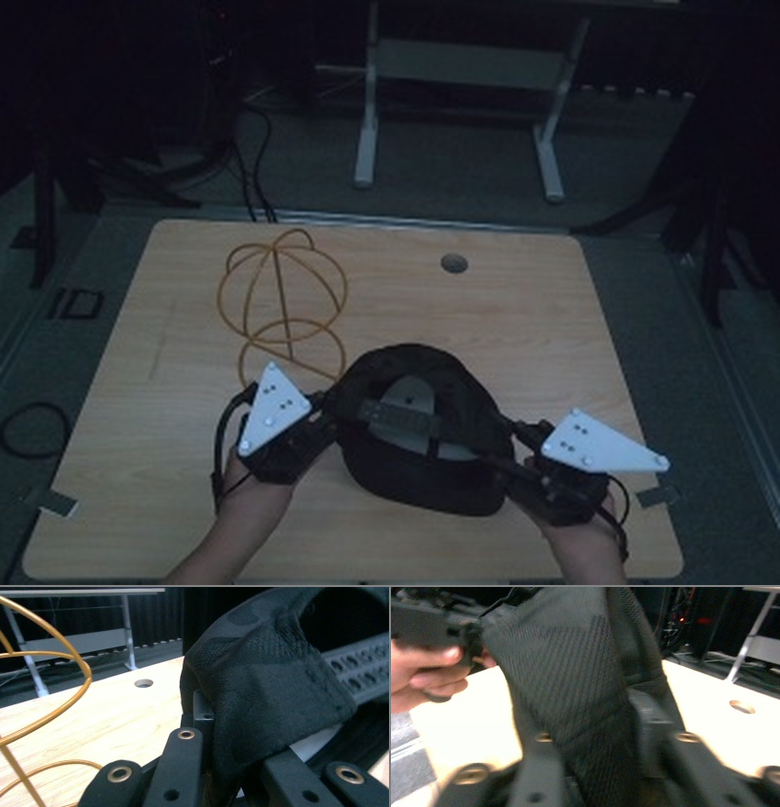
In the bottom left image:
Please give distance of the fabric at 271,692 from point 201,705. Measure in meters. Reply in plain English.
The segment joining the fabric at 271,692 and point 201,705 has a length of 0.032 meters.
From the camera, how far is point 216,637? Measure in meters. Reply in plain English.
The range from the camera to point 216,637 is 0.089 meters.
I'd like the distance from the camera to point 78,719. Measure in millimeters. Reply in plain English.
Point 78,719 has a depth from the camera of 399 millimeters.
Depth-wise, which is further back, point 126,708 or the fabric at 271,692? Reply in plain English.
As for point 126,708 and the fabric at 271,692, the farther away is point 126,708.
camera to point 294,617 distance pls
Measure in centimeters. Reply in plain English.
The estimated depth of point 294,617 from the camera is 7.9 centimeters.
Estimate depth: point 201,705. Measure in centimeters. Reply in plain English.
The estimated depth of point 201,705 from the camera is 9.1 centimeters.
